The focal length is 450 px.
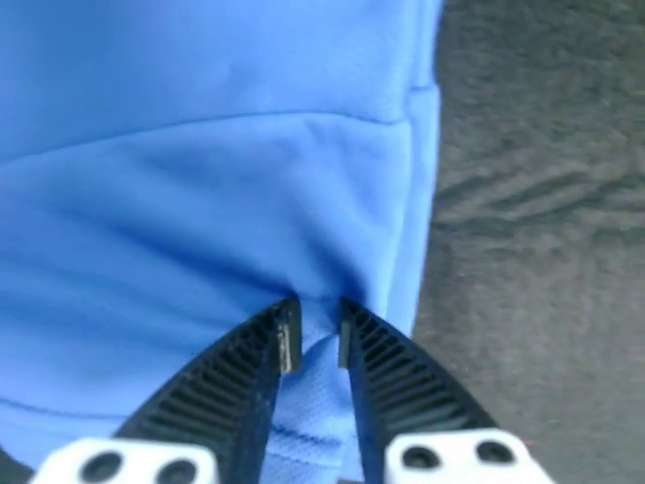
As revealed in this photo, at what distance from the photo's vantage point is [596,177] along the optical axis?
4.19 inches

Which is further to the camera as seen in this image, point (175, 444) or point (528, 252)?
point (528, 252)

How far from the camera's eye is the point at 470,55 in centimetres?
9.8

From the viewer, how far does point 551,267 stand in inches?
4.45

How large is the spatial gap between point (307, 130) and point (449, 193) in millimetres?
36

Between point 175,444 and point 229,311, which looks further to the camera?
point 229,311

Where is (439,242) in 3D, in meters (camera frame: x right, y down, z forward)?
(0.026, 0.000, 0.110)

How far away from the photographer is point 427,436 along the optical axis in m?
0.078

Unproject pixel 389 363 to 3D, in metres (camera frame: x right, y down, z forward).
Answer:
(0.012, 0.027, 0.100)

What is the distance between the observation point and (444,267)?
0.369 ft

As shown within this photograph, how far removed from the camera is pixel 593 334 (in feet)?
0.390

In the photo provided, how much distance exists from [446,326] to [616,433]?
6.1cm

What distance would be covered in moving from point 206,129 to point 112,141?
0.91 inches

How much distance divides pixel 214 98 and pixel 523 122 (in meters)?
0.070

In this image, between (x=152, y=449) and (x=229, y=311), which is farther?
(x=229, y=311)

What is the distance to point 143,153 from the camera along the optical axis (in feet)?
0.356

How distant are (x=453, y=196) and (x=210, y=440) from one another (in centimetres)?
7.3

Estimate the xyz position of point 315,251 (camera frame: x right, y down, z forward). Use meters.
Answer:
(-0.004, 0.002, 0.116)

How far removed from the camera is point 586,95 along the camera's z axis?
10.1 centimetres

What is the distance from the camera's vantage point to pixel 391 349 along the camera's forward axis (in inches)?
4.09

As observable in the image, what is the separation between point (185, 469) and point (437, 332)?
0.069 meters
